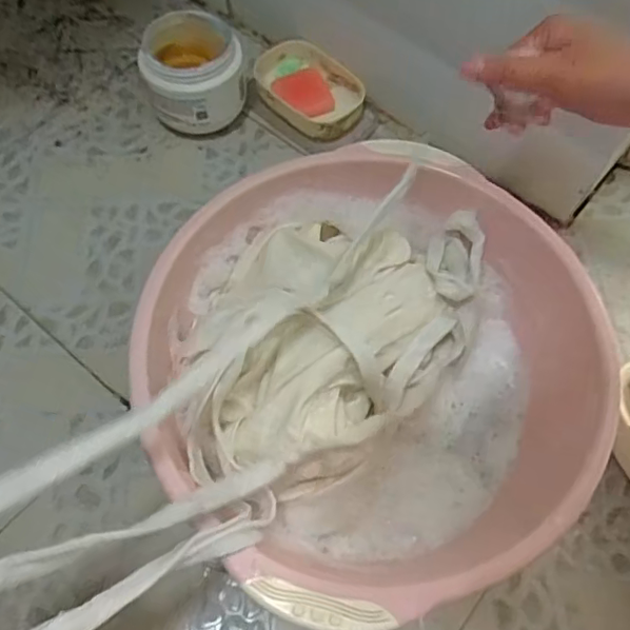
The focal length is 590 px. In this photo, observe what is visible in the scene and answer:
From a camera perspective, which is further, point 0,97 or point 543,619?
point 0,97

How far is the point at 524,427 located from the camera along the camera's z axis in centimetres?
44.5

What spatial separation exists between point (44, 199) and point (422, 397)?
42.0 cm

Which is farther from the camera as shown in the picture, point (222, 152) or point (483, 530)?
point (222, 152)

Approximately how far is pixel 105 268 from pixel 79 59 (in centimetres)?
29.4

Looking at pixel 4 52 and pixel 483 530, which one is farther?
pixel 4 52

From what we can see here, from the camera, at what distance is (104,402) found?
49.4cm

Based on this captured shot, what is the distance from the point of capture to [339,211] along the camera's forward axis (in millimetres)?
464

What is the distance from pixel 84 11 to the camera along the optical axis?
71.3 centimetres

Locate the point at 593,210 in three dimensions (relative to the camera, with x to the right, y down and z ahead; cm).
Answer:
(28.2, -10.6, 59.6)

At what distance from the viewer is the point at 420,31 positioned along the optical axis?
546 millimetres

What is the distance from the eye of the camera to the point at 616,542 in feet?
1.483

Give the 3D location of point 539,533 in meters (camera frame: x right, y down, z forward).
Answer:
(0.123, 0.120, 0.322)

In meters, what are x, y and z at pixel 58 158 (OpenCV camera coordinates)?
(-0.263, -0.161, 0.609)

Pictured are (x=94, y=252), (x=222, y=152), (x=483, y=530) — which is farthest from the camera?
(x=222, y=152)

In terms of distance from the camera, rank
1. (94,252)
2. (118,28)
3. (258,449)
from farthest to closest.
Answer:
(118,28) > (94,252) > (258,449)

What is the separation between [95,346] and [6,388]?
0.078 meters

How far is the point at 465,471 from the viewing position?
0.438m

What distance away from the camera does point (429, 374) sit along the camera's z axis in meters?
0.418

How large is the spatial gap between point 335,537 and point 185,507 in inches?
6.11

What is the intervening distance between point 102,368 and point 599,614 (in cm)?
43.3

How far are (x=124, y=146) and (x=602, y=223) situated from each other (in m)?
0.494

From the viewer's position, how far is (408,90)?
0.607 metres
